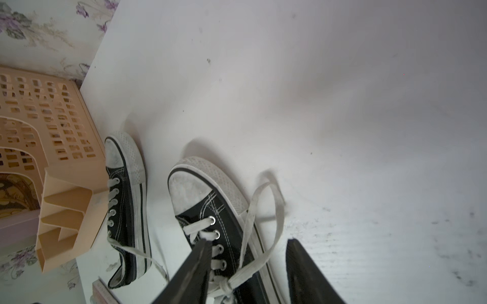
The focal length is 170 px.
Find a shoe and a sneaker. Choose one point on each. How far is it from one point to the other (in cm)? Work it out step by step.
Shoe: at (127, 217), depth ≈ 28.8 cm
Sneaker: at (215, 215), depth ≈ 18.2 cm
Difference in the image plane ≈ 17.2 cm
Depth difference = 28.8 − 18.2 = 10.6 cm
Total distance = √(difference in the image plane² + depth difference²) = √(17.2² + 10.6²) = 20.2 cm
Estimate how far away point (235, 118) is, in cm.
19.5
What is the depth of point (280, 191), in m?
0.175
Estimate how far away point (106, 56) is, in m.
0.347
